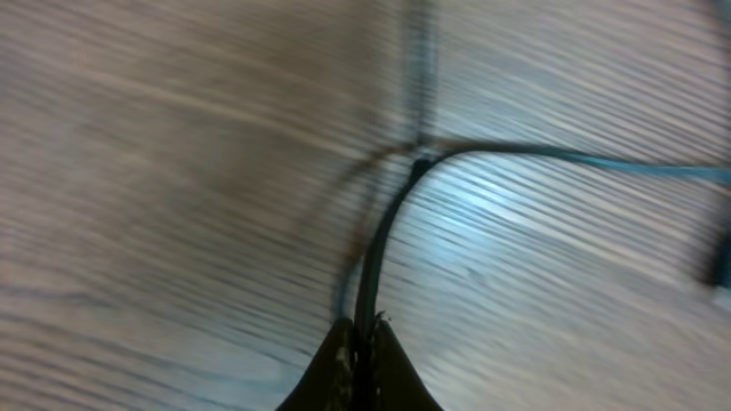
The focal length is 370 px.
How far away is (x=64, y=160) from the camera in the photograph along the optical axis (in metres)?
0.140

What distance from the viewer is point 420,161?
5.76 inches

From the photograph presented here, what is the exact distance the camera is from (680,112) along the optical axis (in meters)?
0.149

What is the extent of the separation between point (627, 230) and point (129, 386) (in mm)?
216

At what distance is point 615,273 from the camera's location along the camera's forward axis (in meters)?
0.155

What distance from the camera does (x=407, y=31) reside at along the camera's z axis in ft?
0.462

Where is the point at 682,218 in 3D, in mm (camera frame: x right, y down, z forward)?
(132, 5, 154)

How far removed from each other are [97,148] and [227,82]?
0.184 ft

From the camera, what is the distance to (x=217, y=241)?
14.6 cm

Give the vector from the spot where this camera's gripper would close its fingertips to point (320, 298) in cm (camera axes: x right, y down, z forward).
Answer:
(-1.8, 0.4, 5.5)

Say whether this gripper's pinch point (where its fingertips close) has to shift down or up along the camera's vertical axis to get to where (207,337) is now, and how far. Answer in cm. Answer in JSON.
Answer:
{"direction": "down", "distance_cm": 2.0}

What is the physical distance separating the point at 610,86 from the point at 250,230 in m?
0.154

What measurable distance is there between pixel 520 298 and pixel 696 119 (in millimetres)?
102

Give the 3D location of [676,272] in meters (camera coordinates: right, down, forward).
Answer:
(0.132, 0.028, 0.156)

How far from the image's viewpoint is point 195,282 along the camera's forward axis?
0.148m

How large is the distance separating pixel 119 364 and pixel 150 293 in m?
0.033

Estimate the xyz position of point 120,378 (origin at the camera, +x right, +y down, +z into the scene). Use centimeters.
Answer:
(-10.1, 7.1, 15.1)

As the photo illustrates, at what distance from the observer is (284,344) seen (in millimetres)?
152

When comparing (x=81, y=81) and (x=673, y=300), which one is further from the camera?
(x=673, y=300)

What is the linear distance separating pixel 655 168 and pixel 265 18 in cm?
16.6

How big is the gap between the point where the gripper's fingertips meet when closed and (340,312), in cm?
5.8

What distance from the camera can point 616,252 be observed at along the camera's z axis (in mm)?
154

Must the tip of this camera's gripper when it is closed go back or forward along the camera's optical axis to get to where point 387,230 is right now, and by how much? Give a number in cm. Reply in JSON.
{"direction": "forward", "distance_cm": 5.4}
